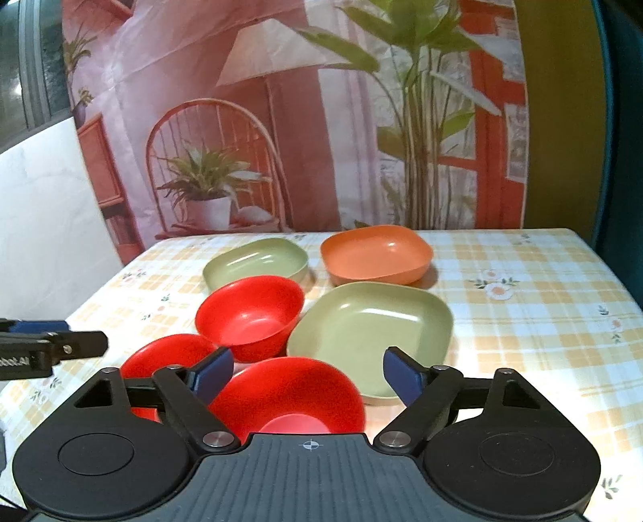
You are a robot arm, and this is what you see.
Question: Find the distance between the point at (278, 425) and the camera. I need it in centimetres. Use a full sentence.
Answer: The camera is separated from the point at (278, 425) by 22.8 cm.

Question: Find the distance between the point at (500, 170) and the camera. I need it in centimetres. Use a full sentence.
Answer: The camera is separated from the point at (500, 170) by 44.9 cm.

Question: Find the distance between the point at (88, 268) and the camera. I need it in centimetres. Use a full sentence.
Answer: The camera is separated from the point at (88, 268) by 96.6 cm.

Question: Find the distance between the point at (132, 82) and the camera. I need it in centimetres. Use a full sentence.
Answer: The camera is separated from the point at (132, 82) by 55.7 cm.

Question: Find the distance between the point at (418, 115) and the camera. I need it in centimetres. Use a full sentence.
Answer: The camera is separated from the point at (418, 115) by 45.0 cm.

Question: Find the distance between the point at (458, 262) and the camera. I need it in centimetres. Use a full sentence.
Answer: The camera is separated from the point at (458, 262) by 39.2 cm.

